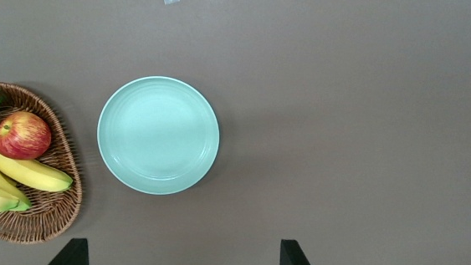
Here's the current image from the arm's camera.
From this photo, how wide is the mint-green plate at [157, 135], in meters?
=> About 0.197 m across.
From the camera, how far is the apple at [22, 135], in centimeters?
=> The camera is 46.8 cm from the apple at [22, 135].
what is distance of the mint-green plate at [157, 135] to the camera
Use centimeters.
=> Its depth is about 54.5 cm.
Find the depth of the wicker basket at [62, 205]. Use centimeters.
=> About 55.8 cm.
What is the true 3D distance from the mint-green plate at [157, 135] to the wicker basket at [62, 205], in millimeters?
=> Estimated: 208 mm.
